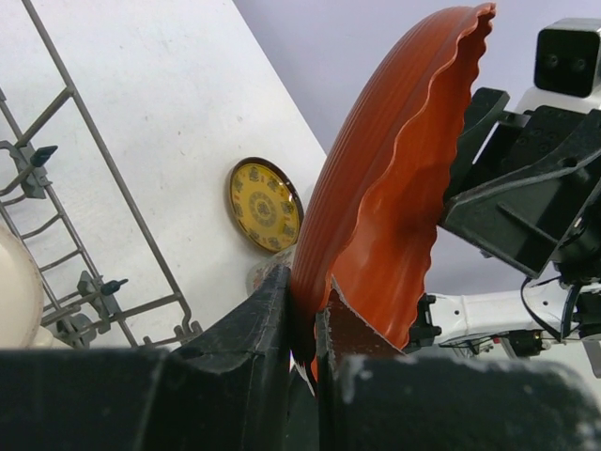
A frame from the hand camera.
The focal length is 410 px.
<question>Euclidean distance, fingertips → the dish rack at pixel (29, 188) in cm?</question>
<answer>26.2</answer>
